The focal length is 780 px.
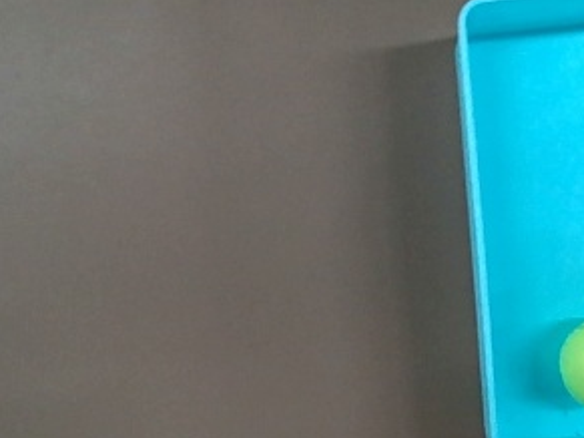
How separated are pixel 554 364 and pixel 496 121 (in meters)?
0.183

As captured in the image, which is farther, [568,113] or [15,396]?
[15,396]

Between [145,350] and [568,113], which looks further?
[145,350]

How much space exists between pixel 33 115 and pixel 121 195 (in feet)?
0.294

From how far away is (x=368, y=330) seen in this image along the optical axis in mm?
576

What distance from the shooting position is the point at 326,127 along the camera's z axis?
1.850ft

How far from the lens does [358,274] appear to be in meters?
0.573

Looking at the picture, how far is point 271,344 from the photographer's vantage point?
584mm

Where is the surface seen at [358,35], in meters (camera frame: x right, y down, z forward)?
(0.047, -0.131, 0.555)

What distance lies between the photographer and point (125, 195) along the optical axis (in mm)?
582

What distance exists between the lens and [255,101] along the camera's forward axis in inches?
22.30

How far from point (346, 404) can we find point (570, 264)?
0.638 ft

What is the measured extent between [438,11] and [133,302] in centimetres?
30.9

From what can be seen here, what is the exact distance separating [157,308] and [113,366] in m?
0.059

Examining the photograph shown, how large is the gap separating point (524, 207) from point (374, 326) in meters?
0.139

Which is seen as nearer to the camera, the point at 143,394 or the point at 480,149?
the point at 480,149

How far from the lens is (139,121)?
57.5 cm

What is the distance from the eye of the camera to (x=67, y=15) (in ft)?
1.876

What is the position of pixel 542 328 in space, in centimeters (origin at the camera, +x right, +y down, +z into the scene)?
(18.3, 8.0, 56.6)

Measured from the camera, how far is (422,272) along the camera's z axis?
0.569 metres

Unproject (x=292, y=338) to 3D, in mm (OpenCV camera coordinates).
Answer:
(0, 90, 582)
